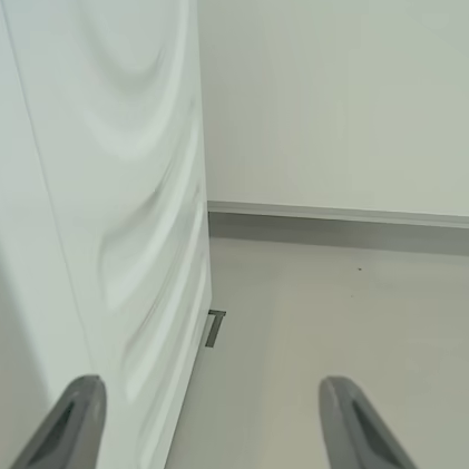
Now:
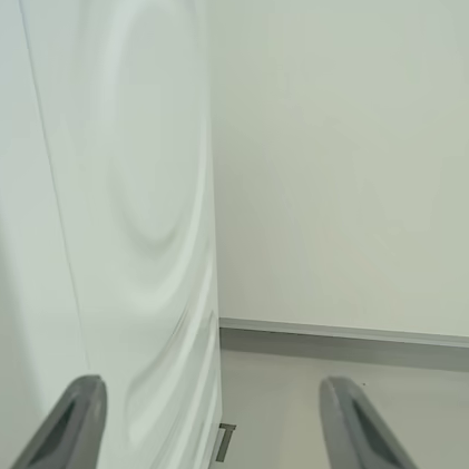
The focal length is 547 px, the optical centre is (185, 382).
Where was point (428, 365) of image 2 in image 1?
[427, 249]
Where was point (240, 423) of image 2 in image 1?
[230, 309]
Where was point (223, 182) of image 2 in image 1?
[209, 37]
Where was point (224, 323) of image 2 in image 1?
[211, 206]
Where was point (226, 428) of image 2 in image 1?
[216, 314]
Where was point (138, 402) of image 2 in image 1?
[115, 262]
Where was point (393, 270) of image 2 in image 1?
[395, 139]
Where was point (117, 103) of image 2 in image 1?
out of view
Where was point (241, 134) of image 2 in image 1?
out of view
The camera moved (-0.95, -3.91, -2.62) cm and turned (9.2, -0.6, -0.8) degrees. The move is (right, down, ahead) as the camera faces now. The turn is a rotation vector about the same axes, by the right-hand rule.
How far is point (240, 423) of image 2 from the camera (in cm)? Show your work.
Match in image 1: (230, 309)
Lens distortion: small
With the camera's turn undone = (230, 309) rotated by (-9.2, 0.6, 0.8) degrees = (236, 398)
Parallax in y = 398 - 423 = -25 px
Pixels from centre = 398 - 382 = 16 px
Depth = (focal length * move down - pixels from centre * move ahead) / parallax = (547 * (-3.91) - 16 * (-2.62)) / (-25) = (-2138.77 - (-41.92)) / (-25) = -2096.85 / (-25) = 83.9 cm
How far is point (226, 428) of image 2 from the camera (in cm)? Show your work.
Match in image 1: (216, 314)
Lens distortion: small
With the camera's turn undone = (216, 314) rotated by (-9.2, 0.6, 0.8) degrees = (222, 403)
Parallax in y = 403 - 428 = -25 px
Pixels from centre = 403 - 382 = 21 px
Depth = (focal length * move down - pixels from centre * move ahead) / parallax = (547 * (-3.91) - 21 * (-2.62)) / (-25) = (-2138.77 - (-55.02)) / (-25) = -2083.75 / (-25) = 83.3 cm
